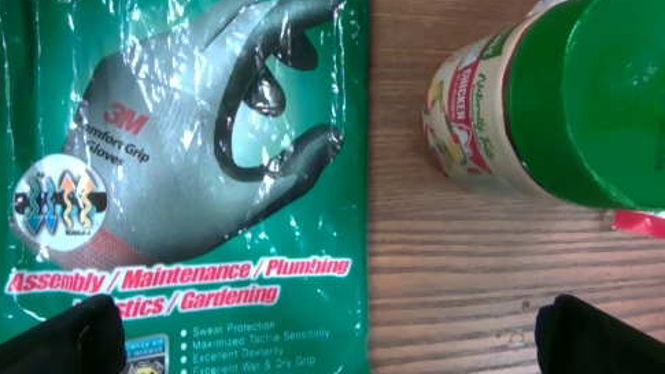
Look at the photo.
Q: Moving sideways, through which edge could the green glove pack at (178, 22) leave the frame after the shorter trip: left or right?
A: left
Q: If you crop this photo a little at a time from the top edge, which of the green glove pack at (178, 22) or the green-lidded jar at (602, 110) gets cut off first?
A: the green glove pack
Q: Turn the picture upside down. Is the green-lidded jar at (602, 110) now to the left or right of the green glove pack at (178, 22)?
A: left
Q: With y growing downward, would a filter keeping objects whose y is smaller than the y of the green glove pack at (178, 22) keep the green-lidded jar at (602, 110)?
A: no
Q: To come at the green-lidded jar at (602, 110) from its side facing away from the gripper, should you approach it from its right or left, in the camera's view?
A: right
